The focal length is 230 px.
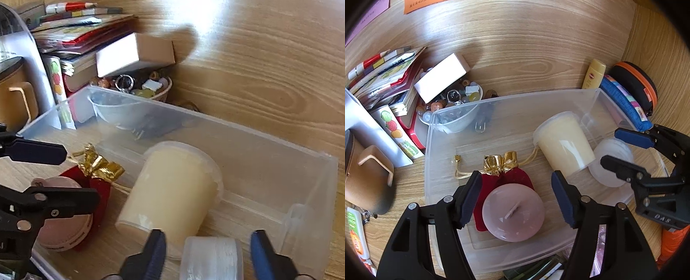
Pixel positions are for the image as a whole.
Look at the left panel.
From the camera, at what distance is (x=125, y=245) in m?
0.18

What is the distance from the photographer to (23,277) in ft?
0.39

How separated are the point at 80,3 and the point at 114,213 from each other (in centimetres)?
31.1

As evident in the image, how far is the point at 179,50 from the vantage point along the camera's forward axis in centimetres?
29.9

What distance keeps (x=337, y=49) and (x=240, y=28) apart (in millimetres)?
110

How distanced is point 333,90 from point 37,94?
15.10 inches

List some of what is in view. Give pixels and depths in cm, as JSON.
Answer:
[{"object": "cream cup", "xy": [172, 200], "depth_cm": 14.3}]

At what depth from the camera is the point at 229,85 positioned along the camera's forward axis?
28.6cm

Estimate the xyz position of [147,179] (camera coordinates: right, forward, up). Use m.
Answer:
(-0.017, 0.156, -0.026)

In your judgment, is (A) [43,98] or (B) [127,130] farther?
(A) [43,98]

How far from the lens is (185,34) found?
0.927 ft

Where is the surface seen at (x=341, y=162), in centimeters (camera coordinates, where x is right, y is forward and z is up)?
(21.5, 24.3, -2.1)

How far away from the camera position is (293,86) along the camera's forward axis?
0.790ft

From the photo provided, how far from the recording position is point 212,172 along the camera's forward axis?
155 mm

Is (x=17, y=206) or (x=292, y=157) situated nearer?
(x=17, y=206)

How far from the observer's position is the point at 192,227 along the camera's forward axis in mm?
143

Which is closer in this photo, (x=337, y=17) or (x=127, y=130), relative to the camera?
(x=337, y=17)

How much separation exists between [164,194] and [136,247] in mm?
69
